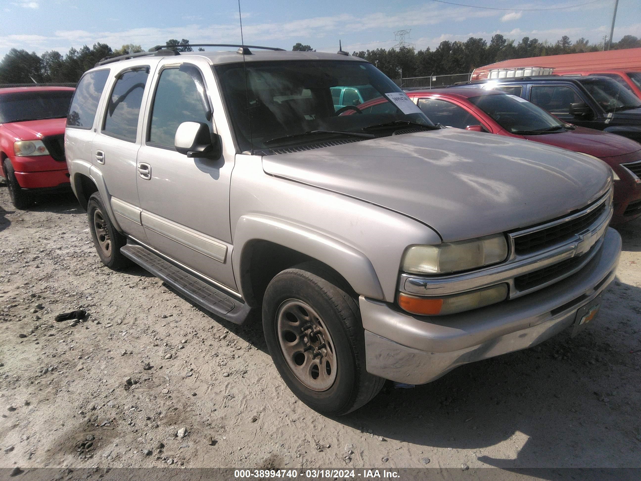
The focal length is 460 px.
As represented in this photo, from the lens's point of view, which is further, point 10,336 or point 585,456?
point 10,336

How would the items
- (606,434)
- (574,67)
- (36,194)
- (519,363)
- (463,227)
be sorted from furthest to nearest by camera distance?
(574,67), (36,194), (519,363), (606,434), (463,227)

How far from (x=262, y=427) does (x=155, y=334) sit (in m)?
1.47

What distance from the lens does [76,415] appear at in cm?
273

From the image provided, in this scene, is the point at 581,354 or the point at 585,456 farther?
the point at 581,354

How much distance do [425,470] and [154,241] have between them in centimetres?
266

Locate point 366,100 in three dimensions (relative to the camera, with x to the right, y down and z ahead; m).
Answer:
(0.36, -1.08, 3.56)

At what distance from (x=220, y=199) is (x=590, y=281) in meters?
2.07

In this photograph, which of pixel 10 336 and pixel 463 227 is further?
pixel 10 336

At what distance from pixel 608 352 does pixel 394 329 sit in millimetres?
1913

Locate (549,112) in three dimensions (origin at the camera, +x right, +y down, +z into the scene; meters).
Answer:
(3.37, -1.88, 6.79)

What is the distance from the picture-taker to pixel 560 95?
7293mm

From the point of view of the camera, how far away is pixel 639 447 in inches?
88.3

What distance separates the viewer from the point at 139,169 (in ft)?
11.6

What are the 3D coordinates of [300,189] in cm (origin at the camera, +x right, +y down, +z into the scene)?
(-10, -26, 232)

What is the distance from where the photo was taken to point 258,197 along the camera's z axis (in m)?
2.53

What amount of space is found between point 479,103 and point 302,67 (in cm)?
347

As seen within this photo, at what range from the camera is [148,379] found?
9.95 ft

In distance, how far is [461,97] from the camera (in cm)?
601

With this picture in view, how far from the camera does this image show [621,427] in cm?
238

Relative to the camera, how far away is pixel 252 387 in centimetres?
290

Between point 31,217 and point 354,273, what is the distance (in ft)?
23.6

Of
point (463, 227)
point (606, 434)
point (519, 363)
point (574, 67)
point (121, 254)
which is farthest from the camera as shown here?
point (574, 67)
